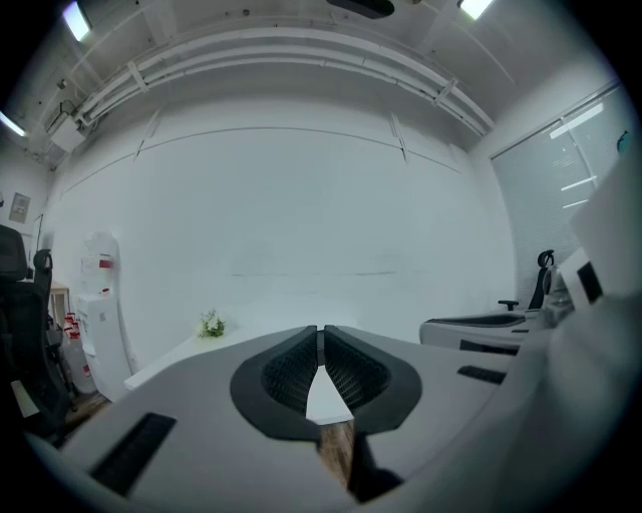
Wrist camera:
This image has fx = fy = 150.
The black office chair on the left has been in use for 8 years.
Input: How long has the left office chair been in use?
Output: 8 years
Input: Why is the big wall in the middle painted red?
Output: It isn't red; it's white.
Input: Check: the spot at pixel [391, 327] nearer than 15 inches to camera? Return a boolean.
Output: False
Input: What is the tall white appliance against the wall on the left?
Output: A water dispenser
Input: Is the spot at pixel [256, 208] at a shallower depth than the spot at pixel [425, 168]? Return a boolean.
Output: True
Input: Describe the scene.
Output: A wide fisheye view shows a bright room with a large, mostly bare white wall and pipes running near the ceiling. A gripper with dark textured fingers fills the lower foreground. Office chairs, a water dispenser and a bit of greenery can be seen around the room.
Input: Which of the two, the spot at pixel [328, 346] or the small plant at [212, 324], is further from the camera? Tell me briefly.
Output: The small plant at [212, 324] is more distant.
